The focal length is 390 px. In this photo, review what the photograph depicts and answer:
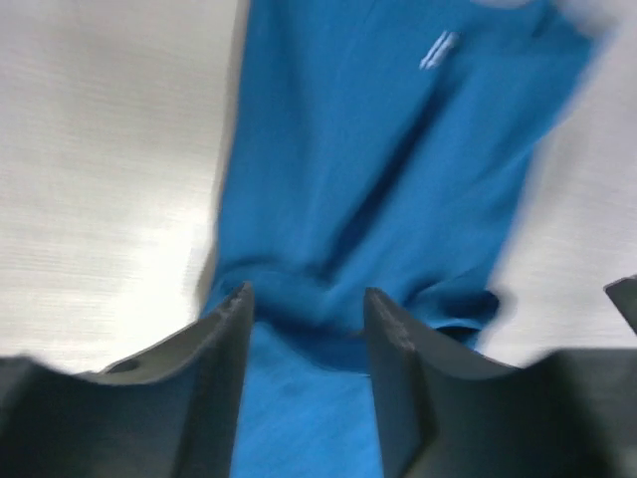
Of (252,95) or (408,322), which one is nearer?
(408,322)

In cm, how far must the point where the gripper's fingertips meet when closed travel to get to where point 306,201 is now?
9.6

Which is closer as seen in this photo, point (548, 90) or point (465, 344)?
point (548, 90)

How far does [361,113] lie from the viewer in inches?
8.89

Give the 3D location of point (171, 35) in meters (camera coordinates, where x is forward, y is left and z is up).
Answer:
(0.183, 0.070, 0.097)

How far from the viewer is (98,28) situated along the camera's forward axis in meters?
0.173

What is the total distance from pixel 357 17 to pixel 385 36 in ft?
0.063

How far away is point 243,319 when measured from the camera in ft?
0.401

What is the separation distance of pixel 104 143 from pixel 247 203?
0.078 m

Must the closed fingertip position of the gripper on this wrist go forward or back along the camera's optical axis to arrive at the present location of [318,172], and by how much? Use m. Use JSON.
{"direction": "forward", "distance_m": 0.082}

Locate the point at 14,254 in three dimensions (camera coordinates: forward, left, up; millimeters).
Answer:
(197, 156, -7)

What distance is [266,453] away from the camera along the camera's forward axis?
311mm

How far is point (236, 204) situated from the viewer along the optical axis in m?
0.224

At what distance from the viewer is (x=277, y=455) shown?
316mm

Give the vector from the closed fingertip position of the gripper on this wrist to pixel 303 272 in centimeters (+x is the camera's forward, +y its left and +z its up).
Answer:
(10.6, 0.7, -0.2)

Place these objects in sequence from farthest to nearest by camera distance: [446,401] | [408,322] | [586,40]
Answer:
1. [586,40]
2. [408,322]
3. [446,401]

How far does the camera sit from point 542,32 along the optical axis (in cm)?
24.4

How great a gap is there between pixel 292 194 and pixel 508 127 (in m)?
0.157

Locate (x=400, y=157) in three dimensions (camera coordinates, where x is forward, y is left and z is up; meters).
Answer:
(0.248, -0.051, 0.053)

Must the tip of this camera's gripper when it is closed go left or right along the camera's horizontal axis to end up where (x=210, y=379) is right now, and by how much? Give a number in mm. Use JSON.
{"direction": "left", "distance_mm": 20}

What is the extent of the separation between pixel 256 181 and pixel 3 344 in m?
0.165

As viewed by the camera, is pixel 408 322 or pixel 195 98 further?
pixel 195 98

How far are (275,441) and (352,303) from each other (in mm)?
133

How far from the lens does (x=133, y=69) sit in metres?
0.184

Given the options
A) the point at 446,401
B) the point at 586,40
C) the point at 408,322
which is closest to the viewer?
the point at 446,401

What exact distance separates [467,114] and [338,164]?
9.2 cm

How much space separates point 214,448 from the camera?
0.288 feet
